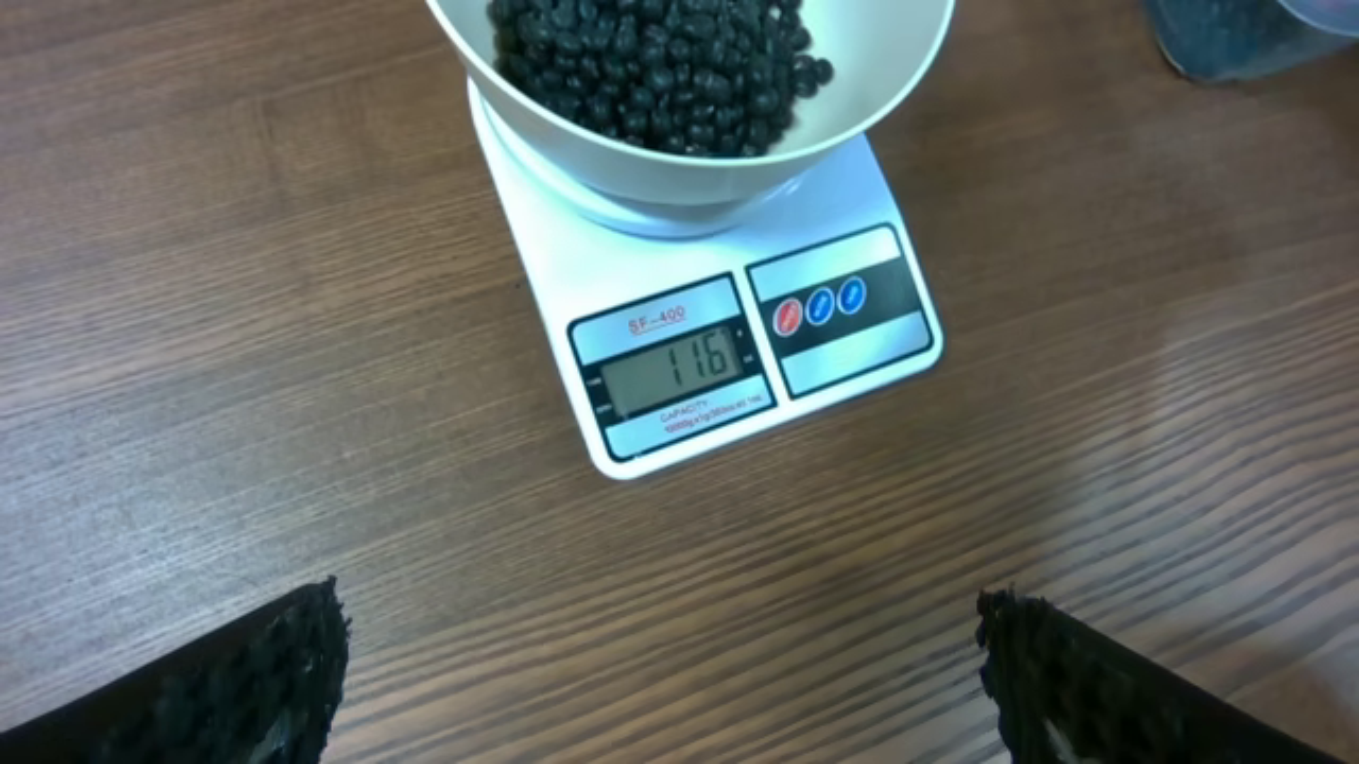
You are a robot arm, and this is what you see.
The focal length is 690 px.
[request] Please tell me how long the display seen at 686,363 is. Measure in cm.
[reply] 5.0
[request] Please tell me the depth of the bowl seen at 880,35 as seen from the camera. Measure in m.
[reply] 0.241
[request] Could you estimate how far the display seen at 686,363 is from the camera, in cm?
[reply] 26.2
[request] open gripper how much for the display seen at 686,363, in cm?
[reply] 2.1
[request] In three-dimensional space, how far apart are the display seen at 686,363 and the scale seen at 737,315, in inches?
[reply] 1.1
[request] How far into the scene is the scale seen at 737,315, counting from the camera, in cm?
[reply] 26.7
